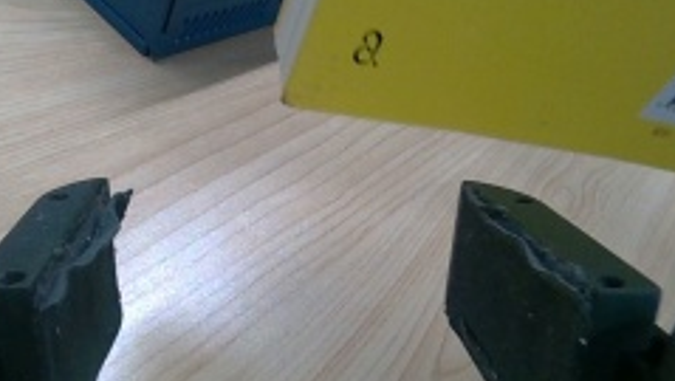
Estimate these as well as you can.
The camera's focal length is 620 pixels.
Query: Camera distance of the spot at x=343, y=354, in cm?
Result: 21.0 cm
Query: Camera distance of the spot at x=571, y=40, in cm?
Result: 15.5 cm
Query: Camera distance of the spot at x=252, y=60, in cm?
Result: 30.6 cm
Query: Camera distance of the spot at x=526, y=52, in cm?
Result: 15.5 cm
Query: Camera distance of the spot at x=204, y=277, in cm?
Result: 20.5 cm
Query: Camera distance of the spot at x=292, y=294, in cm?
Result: 21.8 cm
